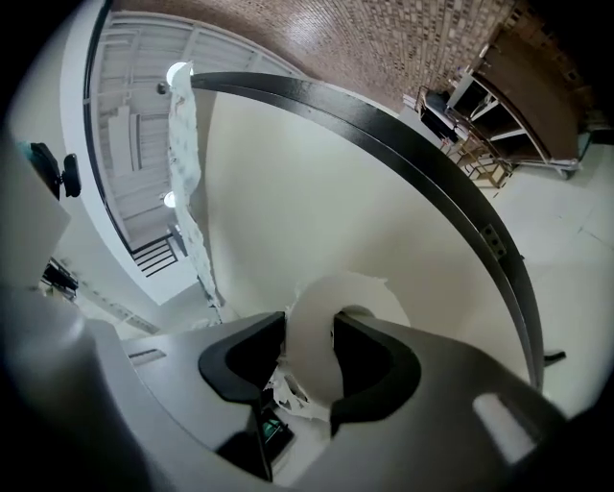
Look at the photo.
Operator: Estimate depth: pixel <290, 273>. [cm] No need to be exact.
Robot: About 24 centimetres from the camera.
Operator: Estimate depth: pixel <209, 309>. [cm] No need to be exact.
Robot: About 278 centimetres from the camera.
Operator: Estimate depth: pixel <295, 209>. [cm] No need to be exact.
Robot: About 18 centimetres from the camera.
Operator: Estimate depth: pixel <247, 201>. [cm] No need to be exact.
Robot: About 23 centimetres from the camera.
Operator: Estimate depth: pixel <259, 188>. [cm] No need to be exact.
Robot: About 20 centimetres from the camera.
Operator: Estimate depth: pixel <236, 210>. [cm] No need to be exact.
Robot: About 26 centimetres from the camera.
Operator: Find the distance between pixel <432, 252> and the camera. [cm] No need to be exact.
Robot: 11 centimetres from the camera.
